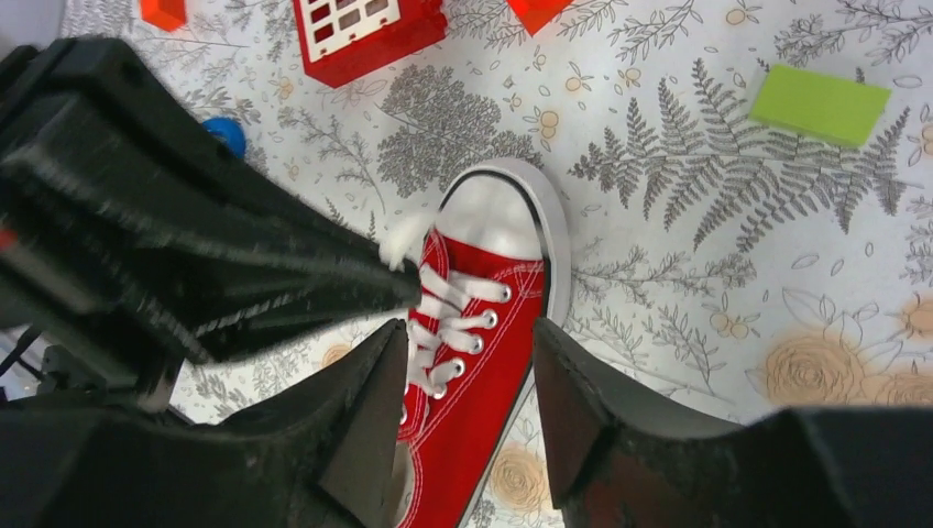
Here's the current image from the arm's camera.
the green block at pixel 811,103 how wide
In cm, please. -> I'd say 2.9cm.
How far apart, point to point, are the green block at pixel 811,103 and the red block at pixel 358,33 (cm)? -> About 25.9cm apart.
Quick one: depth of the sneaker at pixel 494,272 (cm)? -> I'd estimate 25.8cm.
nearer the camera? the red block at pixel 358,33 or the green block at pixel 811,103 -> The green block is closest.
